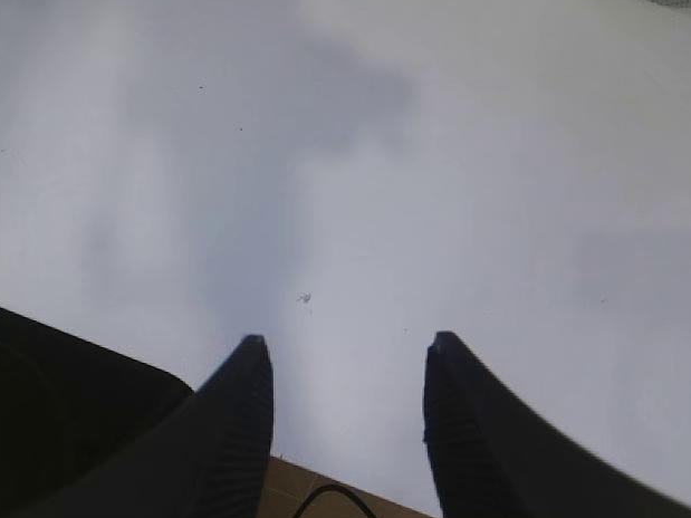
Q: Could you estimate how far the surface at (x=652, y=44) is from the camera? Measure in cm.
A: The surface at (x=652, y=44) sits about 34.8 centimeters away.
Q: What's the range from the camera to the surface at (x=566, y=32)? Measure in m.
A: Close to 0.343 meters.
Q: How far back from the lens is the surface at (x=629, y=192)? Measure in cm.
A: The camera is 35.5 centimeters from the surface at (x=629, y=192).
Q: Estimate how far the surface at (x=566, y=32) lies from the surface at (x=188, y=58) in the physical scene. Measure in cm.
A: Approximately 23.6 centimeters.
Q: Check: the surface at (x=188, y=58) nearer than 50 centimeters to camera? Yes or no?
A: Yes.
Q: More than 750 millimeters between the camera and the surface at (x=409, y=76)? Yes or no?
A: No.
